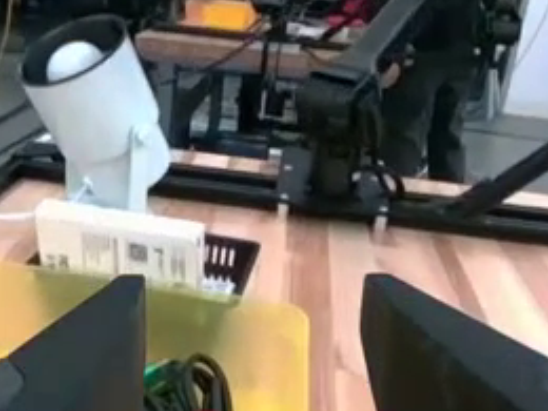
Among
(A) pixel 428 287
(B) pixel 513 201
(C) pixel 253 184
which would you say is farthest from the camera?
(B) pixel 513 201

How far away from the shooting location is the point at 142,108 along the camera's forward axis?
2.078 feet

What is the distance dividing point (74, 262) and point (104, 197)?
8.25 inches

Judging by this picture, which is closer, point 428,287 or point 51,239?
point 51,239

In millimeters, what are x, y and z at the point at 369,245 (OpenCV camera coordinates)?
(99, 42, 741)

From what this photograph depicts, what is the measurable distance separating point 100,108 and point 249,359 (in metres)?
0.275

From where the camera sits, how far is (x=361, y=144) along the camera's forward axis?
0.772m

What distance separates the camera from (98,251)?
45.6 cm

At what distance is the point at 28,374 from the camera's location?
0.070 metres

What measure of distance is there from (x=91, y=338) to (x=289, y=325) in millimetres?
366

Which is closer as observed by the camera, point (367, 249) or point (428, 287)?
point (428, 287)

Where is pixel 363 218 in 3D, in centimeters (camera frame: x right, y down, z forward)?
(9.9, 1.4, 79.3)

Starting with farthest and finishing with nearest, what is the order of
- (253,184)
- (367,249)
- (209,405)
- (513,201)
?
(513,201) → (253,184) → (367,249) → (209,405)

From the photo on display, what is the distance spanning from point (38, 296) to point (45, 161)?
0.409 metres

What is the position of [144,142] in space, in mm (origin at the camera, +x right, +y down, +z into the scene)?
(-124, -60, 638)

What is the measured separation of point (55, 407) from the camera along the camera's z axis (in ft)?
0.208

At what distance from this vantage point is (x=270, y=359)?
1.478ft

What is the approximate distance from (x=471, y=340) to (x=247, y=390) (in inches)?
15.32

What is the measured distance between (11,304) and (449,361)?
427mm

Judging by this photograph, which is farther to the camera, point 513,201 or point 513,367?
point 513,201

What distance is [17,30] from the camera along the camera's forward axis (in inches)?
196.59

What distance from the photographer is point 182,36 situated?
7.618 ft

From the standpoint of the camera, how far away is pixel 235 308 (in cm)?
44.6
